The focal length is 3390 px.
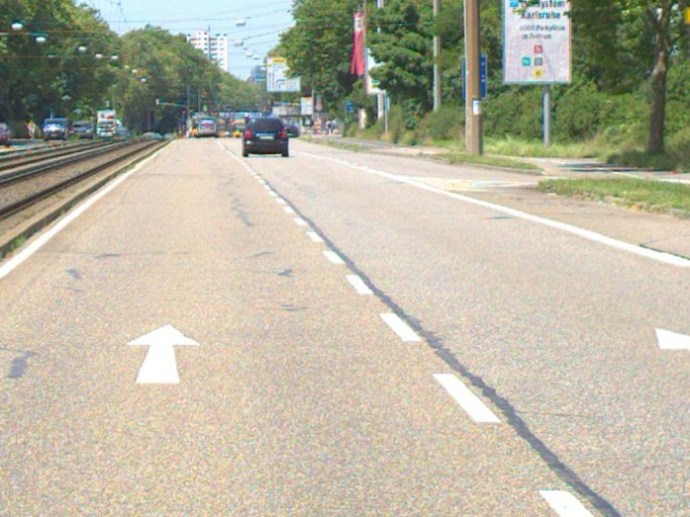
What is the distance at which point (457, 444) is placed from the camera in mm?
15537

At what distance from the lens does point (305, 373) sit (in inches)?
766

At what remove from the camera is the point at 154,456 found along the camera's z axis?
14893mm

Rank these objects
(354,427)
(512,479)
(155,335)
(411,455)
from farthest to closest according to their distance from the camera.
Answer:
(155,335)
(354,427)
(411,455)
(512,479)

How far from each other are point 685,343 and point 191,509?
32.6 feet

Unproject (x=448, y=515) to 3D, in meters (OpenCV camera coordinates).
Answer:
(0.39, 0.96, 12.82)

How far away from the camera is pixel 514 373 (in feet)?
65.6

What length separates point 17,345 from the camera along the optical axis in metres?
21.5

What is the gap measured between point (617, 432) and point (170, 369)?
13.7 ft

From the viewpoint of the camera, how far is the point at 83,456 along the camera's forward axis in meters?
14.8

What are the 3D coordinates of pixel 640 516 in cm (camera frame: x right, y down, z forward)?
(111, 97, 1285)

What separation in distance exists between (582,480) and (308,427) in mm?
2448

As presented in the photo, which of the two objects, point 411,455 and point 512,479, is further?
point 411,455

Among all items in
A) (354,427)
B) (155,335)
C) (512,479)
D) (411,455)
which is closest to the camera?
(512,479)

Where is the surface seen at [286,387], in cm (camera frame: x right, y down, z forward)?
(-32, 70, 1868)

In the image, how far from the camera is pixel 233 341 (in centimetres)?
2205

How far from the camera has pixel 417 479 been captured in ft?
46.2

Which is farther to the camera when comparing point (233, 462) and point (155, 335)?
point (155, 335)

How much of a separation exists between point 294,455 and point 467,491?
60.2 inches

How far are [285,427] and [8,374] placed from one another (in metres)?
3.22

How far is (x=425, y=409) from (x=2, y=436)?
261 centimetres

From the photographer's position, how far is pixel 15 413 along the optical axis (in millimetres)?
16875

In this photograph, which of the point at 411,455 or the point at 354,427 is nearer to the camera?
the point at 411,455
